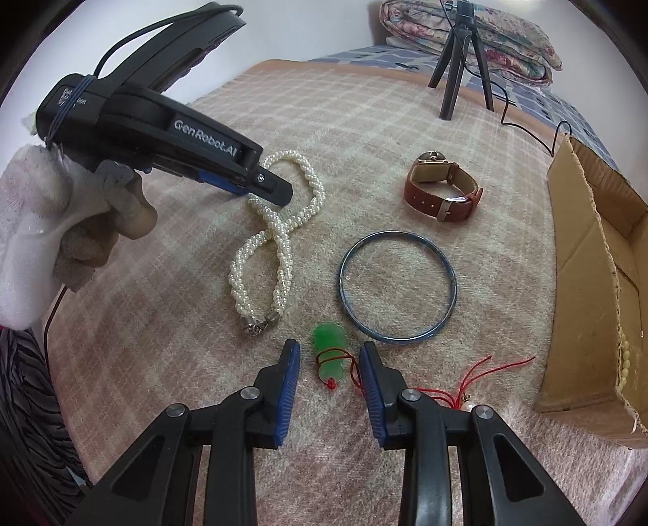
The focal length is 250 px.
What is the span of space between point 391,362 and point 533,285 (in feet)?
0.368

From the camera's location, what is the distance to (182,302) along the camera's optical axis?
0.147 metres

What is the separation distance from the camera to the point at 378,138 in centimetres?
21.3

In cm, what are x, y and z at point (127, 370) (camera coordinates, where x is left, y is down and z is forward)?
(14.2, 6.3, 12.7)

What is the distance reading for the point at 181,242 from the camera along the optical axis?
0.568 feet

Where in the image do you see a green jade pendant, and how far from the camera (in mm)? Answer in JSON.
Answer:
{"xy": [330, 352], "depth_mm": 121}

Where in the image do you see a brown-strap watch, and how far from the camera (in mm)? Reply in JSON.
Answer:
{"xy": [442, 190], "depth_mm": 172}

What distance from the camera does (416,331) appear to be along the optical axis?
0.124 meters

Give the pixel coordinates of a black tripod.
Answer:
(458, 69)

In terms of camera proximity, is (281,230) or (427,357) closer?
(427,357)

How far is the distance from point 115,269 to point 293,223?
17.9 cm

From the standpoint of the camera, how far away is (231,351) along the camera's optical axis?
12.8 centimetres

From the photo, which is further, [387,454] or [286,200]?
[286,200]

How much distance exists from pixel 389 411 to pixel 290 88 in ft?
1.489

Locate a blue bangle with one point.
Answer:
(399,287)

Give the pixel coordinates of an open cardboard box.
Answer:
[587, 283]

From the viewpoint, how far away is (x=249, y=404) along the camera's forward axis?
6.7 centimetres

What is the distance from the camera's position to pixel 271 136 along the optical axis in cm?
23.4

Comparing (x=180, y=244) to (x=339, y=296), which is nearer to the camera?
(x=339, y=296)

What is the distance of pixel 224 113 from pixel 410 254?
0.355 metres

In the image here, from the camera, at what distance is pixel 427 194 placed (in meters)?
0.148

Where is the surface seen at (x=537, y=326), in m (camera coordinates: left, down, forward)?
(-0.131, 0.028, 0.112)
